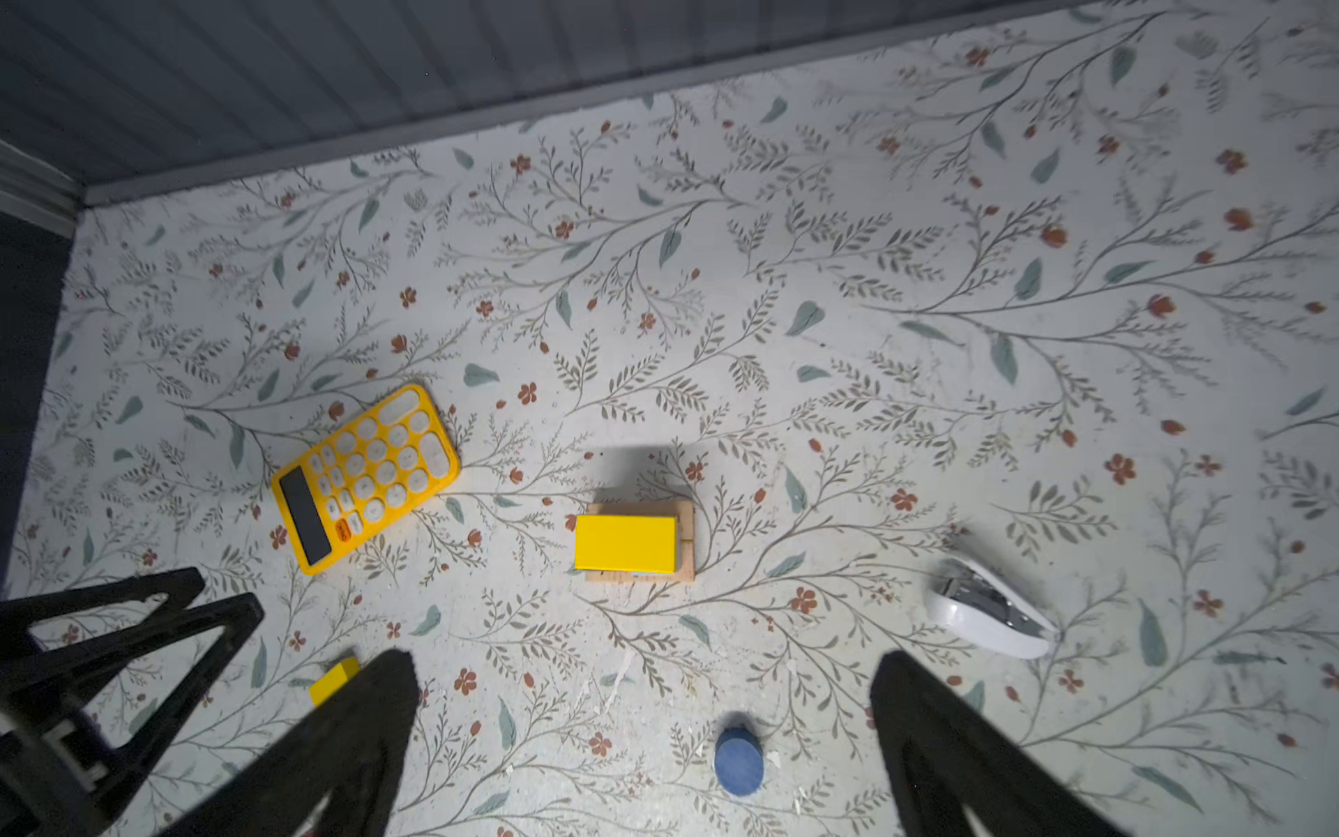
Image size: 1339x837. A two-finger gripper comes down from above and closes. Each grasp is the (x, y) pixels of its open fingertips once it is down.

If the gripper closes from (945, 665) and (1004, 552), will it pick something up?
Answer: Yes

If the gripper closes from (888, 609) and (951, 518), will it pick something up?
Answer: No

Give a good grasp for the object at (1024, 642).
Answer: [[955, 658], [1007, 571]]

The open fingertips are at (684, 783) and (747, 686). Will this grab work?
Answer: No

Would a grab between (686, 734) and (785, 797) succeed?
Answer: Yes

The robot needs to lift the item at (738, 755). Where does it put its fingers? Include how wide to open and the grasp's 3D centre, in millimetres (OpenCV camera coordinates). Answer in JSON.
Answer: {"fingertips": [[697, 753], [782, 760]], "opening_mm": 52, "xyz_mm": [59, 205, 295]}

